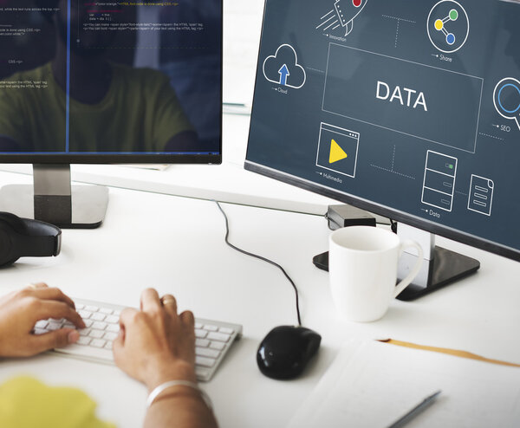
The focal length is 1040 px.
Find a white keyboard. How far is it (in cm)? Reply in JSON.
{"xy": [108, 332], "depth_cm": 126.5}
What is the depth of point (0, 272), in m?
1.44
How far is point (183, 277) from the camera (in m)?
1.44
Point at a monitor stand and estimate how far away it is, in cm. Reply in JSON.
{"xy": [431, 266], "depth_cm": 145.0}
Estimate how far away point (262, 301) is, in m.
1.37
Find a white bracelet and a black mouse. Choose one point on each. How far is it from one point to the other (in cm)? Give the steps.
White bracelet: at (178, 384), depth ≈ 114.1 cm
Black mouse: at (287, 351), depth ≈ 120.1 cm
Difference across the image ≈ 12.4 cm
Depth difference = 120.1 - 114.1 = 6.0 cm
Straight-line distance = √(difference across the image² + depth difference²) = √(12.4² + 6.0²) = 13.8 cm
